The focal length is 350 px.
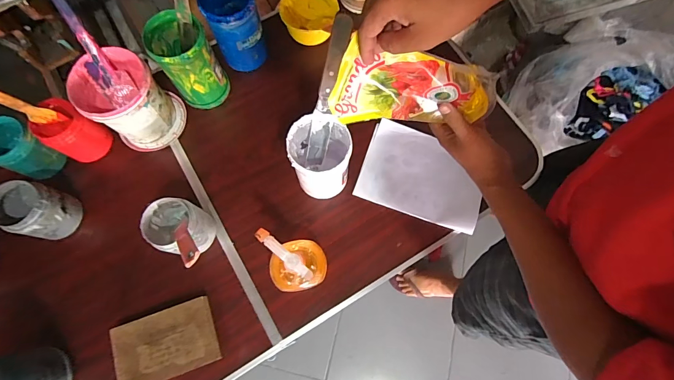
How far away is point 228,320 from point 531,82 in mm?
1207

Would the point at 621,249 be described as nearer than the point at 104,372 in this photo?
Yes

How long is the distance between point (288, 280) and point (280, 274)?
14 millimetres

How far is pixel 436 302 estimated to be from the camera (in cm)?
119.6

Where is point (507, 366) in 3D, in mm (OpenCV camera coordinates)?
(584, 603, 1188)

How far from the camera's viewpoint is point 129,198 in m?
0.621

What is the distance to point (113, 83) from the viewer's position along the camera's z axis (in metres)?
0.582

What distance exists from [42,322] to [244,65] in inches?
22.44

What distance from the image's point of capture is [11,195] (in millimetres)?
552

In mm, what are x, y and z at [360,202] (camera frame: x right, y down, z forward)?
(43, 23, 630)

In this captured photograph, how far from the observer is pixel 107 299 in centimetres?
57.7

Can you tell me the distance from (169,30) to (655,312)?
0.741 meters

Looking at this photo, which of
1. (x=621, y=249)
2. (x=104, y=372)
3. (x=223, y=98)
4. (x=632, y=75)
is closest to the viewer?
(x=621, y=249)

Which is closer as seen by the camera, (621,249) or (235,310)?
(621,249)

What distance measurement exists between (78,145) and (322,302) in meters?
0.501

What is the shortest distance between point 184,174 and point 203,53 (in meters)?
0.216

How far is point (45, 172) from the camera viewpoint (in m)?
0.615

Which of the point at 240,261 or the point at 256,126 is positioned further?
the point at 256,126

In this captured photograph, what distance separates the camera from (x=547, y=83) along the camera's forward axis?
1.132 metres

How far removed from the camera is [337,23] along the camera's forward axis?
1.358ft

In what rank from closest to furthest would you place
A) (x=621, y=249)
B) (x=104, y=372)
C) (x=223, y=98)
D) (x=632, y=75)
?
(x=621, y=249)
(x=104, y=372)
(x=223, y=98)
(x=632, y=75)

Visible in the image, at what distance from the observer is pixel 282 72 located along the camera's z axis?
0.722 metres

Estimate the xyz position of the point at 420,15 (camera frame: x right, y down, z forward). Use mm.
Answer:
(67, -141, 280)
